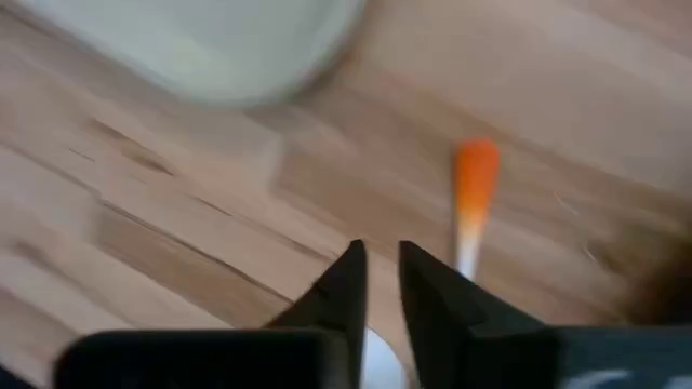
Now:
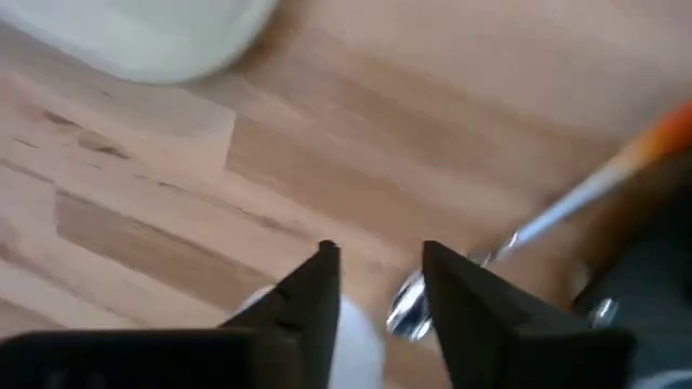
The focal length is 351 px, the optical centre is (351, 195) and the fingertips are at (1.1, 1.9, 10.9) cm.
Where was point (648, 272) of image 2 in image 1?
out of view
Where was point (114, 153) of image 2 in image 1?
[161, 170]
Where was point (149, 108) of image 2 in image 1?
[203, 129]
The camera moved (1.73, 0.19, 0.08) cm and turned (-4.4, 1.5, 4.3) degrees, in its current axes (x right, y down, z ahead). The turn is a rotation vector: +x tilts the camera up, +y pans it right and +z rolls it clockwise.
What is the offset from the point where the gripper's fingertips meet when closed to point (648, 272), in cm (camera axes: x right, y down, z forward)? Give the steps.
Same point in image 1: out of view, so can't triangulate
Depth ≈ 14.9 cm
Right of the camera = (x - centre x) * depth / focal length = (648 - 351) * 14.9 / 351 = 12.6 cm
Down from the camera = (y - centre y) * depth / focal length = (272 - 195) * 14.9 / 351 = 3.3 cm
Offset = (right, down, depth) - fingertips = (12.6, 3.3, 14.9) - (1.1, 1.9, 10.9) = (11.5, 1.4, 4.0) cm
Is that point where the fingertips would close? no
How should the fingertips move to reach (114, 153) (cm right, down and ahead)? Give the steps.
Same point in image 1: (161, 170)
Lens distortion: small
Corrected for the turn = (161, 170) rotated by (4.4, -1.5, -4.3) degrees = (145, 157)
Shift in x = 145 - 114 = 31 px
Pixels from centre = 145 - 351 = -206 px
Depth = (focal length * move right - pixels from centre * move ahead) / shift = (351 * 1.73 - (-206) * 0.08) / 31 = (607.23 - (-16.48)) / 31 = 623.71 / 31 = 20.1 cm
Right of the camera ≈ -13.8 cm
Down from the camera ≈ -2.4 cm
Offset = (right, down, depth) - fingertips = (-13.8, -2.4, 20.1) - (1.1, 1.9, 10.9) = (-14.9, -4.3, 9.2) cm
Is that point where the fingertips would close? no
